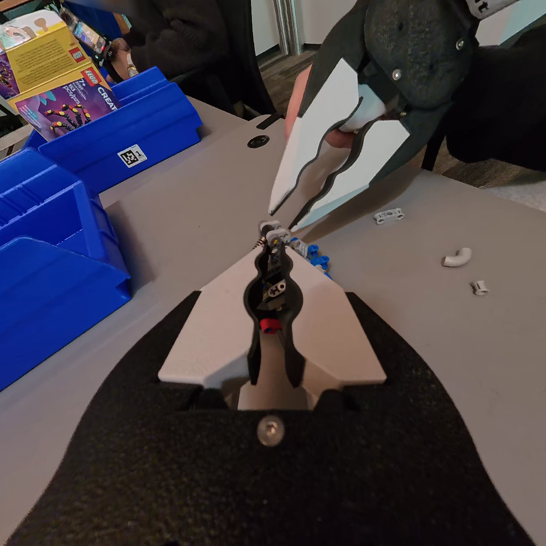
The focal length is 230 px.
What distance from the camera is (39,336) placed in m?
0.197

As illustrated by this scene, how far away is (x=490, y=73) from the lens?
18.9 centimetres

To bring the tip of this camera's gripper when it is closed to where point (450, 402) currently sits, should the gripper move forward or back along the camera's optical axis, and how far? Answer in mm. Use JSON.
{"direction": "back", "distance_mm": 94}

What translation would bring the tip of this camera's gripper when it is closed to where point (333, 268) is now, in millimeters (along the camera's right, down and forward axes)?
(51, 10, 43)

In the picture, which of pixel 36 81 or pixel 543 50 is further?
pixel 36 81

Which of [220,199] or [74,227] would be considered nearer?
[220,199]

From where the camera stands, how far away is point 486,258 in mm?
167

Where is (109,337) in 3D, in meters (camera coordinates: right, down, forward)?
(-0.153, 0.060, 0.214)

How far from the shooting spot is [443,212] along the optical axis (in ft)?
0.651

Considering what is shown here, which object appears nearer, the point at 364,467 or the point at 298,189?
the point at 364,467

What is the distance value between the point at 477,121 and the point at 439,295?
7.22 inches

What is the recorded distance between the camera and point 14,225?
0.288 metres

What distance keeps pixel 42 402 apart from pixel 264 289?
0.213m

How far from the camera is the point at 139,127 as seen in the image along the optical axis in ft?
1.345

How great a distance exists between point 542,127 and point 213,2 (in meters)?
0.812

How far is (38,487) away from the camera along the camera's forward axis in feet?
0.513

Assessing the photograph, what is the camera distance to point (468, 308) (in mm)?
152

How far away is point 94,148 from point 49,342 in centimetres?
35.8

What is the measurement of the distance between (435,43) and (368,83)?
1.53 inches

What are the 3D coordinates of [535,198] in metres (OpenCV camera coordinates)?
(0.268, -0.075, 0.233)

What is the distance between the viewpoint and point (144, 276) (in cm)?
24.8

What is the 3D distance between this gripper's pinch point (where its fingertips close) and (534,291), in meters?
0.171

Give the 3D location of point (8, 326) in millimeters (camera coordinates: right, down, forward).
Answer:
(-203, 41, 176)

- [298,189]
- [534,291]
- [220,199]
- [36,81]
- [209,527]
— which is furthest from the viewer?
[36,81]

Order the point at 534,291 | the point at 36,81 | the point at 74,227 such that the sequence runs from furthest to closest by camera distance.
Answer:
the point at 36,81
the point at 74,227
the point at 534,291

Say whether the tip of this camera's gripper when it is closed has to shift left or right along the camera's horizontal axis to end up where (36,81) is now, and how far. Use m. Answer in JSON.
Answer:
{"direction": "left", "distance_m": 0.358}

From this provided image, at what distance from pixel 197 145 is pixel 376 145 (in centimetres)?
42.8
